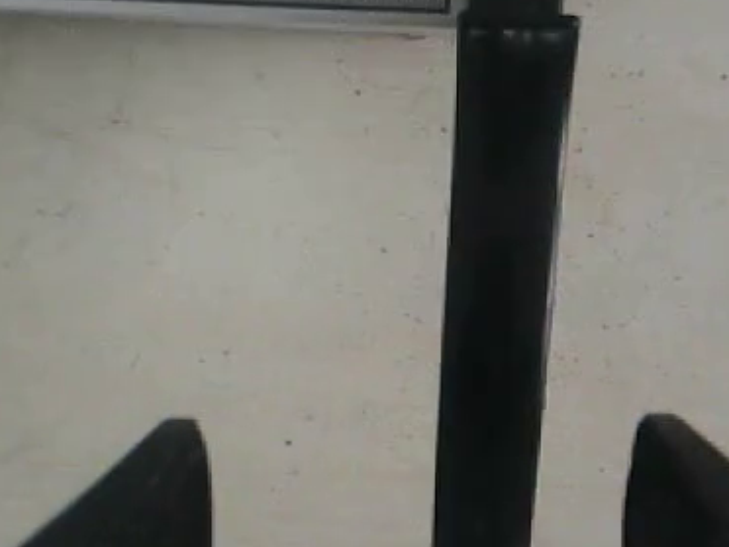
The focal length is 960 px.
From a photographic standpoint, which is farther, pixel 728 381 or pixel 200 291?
pixel 200 291

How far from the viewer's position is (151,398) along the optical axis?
0.815ft

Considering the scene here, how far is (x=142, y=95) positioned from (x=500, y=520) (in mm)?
135

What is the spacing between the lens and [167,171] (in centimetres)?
23.7

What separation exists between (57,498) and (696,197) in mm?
176

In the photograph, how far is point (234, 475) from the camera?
9.76 inches

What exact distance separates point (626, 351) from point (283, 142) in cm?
9.5

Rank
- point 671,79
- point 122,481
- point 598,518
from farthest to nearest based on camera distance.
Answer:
1. point 598,518
2. point 671,79
3. point 122,481

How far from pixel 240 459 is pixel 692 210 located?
12.6 centimetres

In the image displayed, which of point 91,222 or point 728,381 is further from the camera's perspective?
point 91,222

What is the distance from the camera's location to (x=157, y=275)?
0.242 metres

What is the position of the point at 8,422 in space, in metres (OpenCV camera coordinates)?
(-0.091, 0.038, 0.257)

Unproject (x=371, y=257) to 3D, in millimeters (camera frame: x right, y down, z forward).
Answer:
(2, -4, 231)

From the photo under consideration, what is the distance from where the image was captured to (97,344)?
0.815 ft

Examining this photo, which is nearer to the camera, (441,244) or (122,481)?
(122,481)

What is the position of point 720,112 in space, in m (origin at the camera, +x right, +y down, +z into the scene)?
(0.079, -0.036, 0.210)

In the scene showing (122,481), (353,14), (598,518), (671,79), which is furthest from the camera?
(598,518)

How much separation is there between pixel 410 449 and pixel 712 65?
0.114m

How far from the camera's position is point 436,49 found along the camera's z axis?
0.220 metres

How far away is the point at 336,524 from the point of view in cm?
24.5

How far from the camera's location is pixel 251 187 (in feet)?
0.767

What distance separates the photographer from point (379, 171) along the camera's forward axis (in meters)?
0.227

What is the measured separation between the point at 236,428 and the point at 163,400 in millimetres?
20
